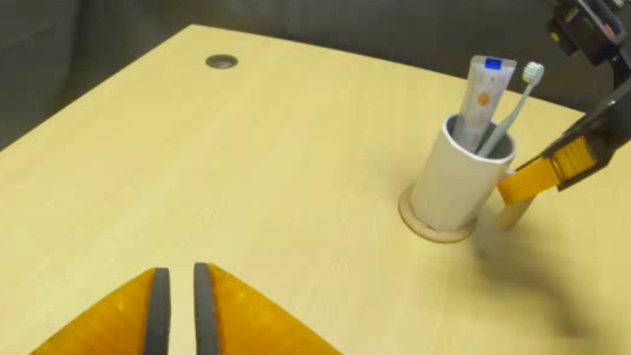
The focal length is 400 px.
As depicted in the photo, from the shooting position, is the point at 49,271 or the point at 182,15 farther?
the point at 182,15

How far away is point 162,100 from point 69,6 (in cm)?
59.5

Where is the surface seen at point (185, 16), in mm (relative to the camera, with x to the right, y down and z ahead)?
(-301, -444, 828)

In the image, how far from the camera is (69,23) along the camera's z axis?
0.790m

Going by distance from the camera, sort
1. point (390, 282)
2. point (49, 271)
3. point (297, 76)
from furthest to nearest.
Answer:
point (297, 76) → point (390, 282) → point (49, 271)

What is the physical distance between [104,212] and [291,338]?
0.312 meters

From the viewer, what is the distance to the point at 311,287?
33.8 cm

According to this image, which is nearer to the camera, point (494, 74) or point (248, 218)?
point (494, 74)

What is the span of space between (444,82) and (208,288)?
2.273 feet

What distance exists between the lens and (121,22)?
2.839 feet

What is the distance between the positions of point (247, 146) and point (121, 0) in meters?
0.723

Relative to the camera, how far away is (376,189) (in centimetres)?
45.1

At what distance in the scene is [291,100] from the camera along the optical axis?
57.8cm

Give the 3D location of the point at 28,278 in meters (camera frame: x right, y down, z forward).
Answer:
(-0.234, 0.116, 0.263)

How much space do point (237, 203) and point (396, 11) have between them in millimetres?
590

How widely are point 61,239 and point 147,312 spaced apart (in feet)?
0.886

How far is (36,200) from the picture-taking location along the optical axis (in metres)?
0.329

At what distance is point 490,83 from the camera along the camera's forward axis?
0.318 m

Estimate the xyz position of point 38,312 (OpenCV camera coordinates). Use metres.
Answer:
(-0.206, 0.141, 0.243)

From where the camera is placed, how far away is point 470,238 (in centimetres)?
41.1

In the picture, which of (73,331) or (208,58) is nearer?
(73,331)

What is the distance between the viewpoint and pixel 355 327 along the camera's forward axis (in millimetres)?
313

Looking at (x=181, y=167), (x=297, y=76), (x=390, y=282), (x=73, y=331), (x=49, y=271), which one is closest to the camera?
(x=73, y=331)
